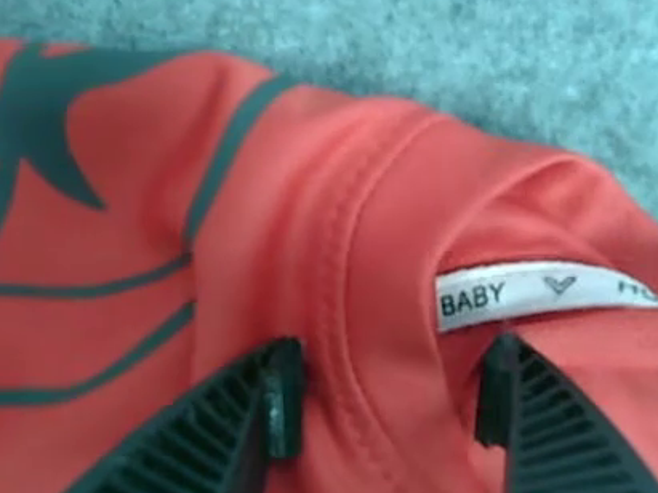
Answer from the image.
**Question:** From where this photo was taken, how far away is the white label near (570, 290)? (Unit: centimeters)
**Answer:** Around 12.1 cm

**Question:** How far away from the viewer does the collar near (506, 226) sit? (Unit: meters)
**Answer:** Around 0.123 m

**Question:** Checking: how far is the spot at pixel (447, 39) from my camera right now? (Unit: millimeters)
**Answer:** Around 141 mm

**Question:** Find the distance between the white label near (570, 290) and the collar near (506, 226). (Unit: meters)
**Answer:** Around 0.015 m

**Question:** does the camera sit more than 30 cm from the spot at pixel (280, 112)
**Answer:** No

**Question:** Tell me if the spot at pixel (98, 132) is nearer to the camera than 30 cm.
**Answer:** Yes

